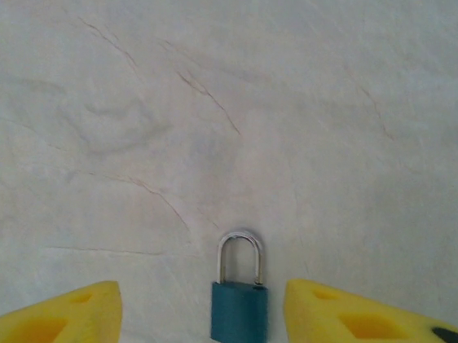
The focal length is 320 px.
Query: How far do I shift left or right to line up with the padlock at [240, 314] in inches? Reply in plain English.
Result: It's 0.7 in right.
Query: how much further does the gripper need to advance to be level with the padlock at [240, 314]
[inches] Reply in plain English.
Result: 1.0 in or so.
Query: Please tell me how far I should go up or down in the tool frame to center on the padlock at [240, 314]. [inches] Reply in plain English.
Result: Should be 1.5 in down.
